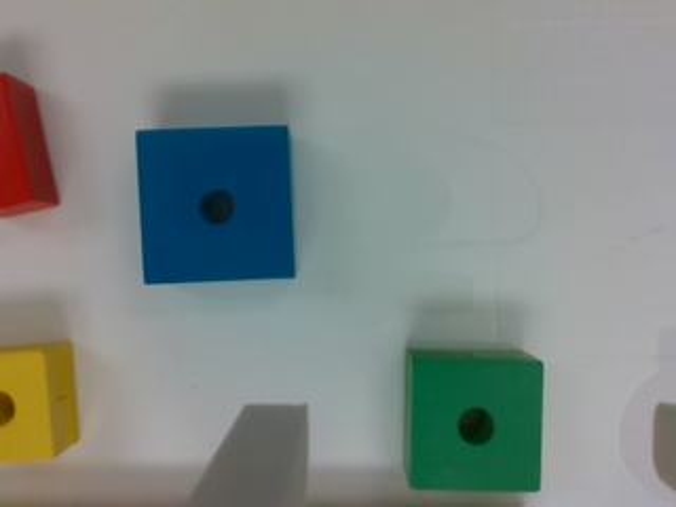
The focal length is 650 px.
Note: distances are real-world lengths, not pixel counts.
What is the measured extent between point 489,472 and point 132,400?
17.5 cm

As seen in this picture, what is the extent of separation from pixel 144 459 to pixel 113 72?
19.1 cm

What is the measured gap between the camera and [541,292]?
1.061ft

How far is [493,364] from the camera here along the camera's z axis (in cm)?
29.3

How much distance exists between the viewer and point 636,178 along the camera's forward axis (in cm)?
32.2

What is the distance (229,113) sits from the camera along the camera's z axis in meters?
0.321

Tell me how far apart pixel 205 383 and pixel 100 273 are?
0.075m

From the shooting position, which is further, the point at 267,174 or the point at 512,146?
the point at 512,146

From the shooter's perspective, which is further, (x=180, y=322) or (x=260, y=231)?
(x=180, y=322)

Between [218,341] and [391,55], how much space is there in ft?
0.542

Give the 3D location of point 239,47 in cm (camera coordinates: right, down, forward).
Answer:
(-4.9, -10.1, 32.0)

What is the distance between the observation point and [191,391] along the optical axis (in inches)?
12.72

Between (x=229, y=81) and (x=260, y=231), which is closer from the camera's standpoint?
(x=260, y=231)

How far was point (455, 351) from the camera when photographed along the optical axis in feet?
1.034

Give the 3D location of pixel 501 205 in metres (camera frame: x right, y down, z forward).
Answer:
(0.080, -0.023, 0.322)

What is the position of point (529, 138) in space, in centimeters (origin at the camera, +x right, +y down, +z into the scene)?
(9.4, -5.6, 32.2)

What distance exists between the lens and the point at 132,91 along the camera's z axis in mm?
320

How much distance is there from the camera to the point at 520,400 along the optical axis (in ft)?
0.963

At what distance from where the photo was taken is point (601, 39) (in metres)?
0.321

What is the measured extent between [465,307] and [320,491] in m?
0.117

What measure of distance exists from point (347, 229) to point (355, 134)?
4.7 centimetres
